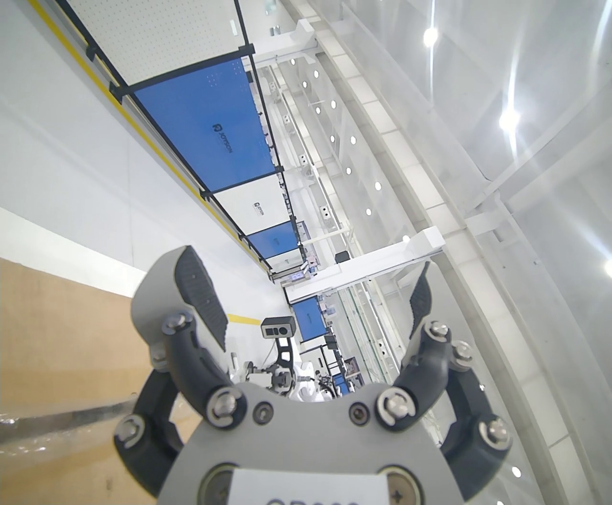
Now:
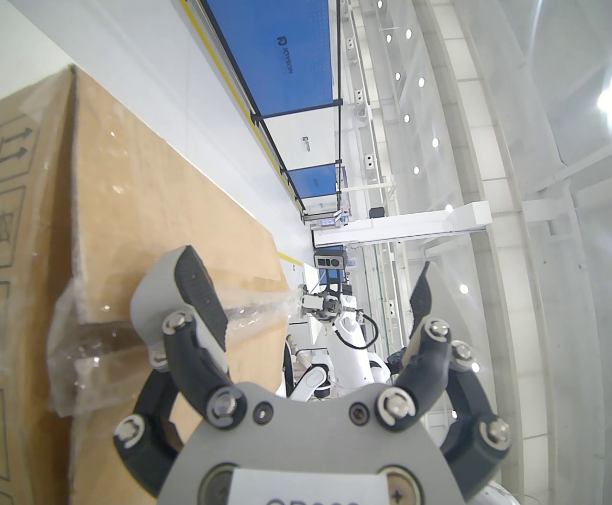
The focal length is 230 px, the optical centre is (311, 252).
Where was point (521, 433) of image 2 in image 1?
[545, 442]
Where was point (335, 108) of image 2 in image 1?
[278, 174]
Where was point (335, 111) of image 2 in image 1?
[279, 177]
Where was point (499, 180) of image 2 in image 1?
[439, 206]
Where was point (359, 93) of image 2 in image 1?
[303, 157]
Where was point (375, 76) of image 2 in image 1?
[312, 142]
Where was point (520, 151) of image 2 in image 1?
[449, 178]
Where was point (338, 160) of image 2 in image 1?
[292, 217]
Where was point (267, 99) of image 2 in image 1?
[215, 176]
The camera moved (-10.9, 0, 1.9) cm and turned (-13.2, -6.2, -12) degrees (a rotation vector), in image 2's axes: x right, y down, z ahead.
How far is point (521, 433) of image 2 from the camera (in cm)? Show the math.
Match in image 1: (545, 442)
Lens distortion: too large to triangulate
Estimated depth ≈ 389.1 cm
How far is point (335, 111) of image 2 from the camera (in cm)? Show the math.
Match in image 1: (279, 177)
Lens distortion: small
Corrected for the turn = (279, 177) rotated by (13.2, 6.2, 12) degrees = (326, 110)
Parallax in x = 326 - 335 = -9 px, too small to triangulate
Estimated depth ≈ 272.4 cm
